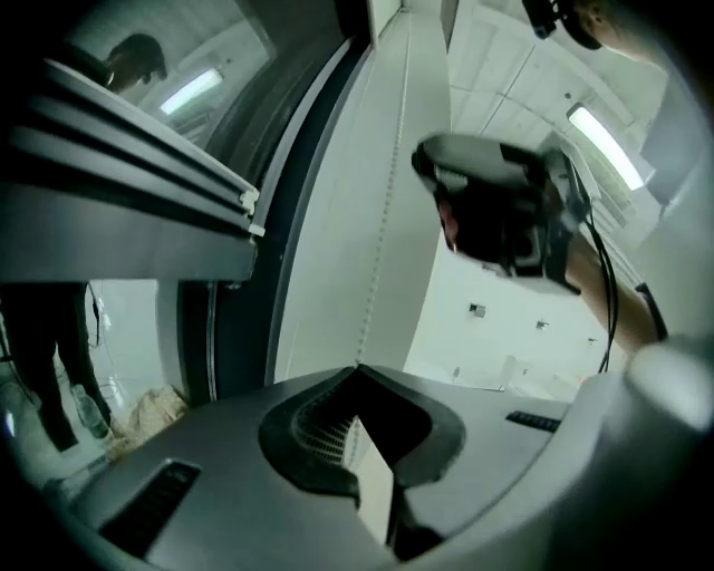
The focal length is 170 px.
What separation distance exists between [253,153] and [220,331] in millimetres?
319

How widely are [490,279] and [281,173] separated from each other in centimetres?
235.5

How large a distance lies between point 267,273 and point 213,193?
0.143m

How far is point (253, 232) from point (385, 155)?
0.268 meters

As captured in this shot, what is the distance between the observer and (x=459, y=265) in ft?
6.103

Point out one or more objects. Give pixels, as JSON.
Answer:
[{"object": "bead chain", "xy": [386, 210]}]

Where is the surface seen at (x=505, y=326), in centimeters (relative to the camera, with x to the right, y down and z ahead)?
(185.3, 51.9, 167.1)

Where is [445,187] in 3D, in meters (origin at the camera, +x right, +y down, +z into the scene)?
(0.076, -0.083, 0.123)

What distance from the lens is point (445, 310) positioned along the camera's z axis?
1827 millimetres

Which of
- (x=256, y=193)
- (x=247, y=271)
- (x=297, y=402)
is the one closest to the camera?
(x=297, y=402)

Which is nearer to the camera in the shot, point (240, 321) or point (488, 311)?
point (240, 321)

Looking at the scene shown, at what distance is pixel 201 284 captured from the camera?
24.0 centimetres

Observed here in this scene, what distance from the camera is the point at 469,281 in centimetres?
182.2

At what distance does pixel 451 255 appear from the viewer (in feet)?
6.193

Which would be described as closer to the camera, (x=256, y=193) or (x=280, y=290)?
(x=256, y=193)

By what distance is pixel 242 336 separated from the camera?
0.265 meters

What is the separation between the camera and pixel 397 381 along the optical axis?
81 mm

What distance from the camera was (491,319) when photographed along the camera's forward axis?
1.719m
